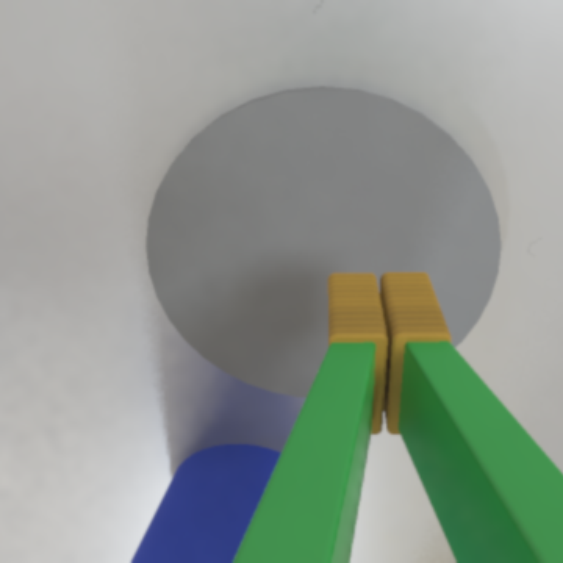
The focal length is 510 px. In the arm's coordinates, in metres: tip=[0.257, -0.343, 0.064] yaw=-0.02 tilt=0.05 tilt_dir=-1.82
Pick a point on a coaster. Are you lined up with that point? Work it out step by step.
Coaster: at (310, 219)
Where the gripper would land: (365, 237)
Error right in the picture ≈ -0.014 m
Error up in the picture ≈ 0.006 m
Picture right, in the arm's axes = (cos(yaw), sin(yaw)) = (cos(-0.02), sin(-0.02)) = (1.000, -0.020)
Picture up, in the arm's axes = (-sin(yaw), cos(yaw)) = (0.020, 1.000)
Move = error right × picture right + error up × picture up = -0.014 × (1.000, -0.020) + 0.006 × (0.020, 1.000) = (-0.014, 0.006) m
Target = tip + move = (0.257, -0.343) + (-0.014, 0.006) = (0.243, -0.337) m
Distance to move = √((-0.014)² + 0.006²) = 0.015 m
Lined up (within 0.02 m)? 0.015 < 0.02, so yes
